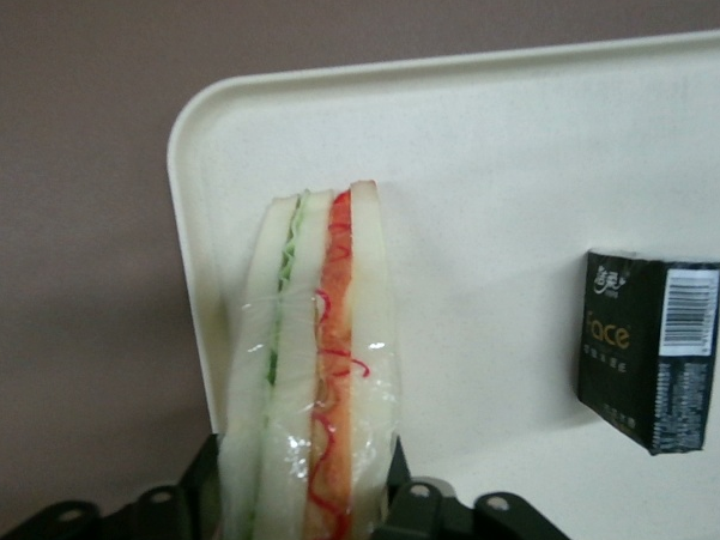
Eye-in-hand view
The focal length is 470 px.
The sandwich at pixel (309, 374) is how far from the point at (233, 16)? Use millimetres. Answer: 163
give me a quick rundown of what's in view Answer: A cream tray with rounded corners sits on a brownish surface. A plastic-wrapped sandwich is at the bottom between black gripper fingers, and a small black box with printed text is on the tray at the right.
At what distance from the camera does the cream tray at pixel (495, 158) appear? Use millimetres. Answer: 214
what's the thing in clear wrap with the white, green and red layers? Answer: It looks like a wrapped sandwich.
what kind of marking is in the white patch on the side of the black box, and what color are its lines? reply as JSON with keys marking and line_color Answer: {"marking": "barcode", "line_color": "black"}
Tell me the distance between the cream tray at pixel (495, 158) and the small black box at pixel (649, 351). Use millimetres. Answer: 103
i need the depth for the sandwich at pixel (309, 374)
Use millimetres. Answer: 131
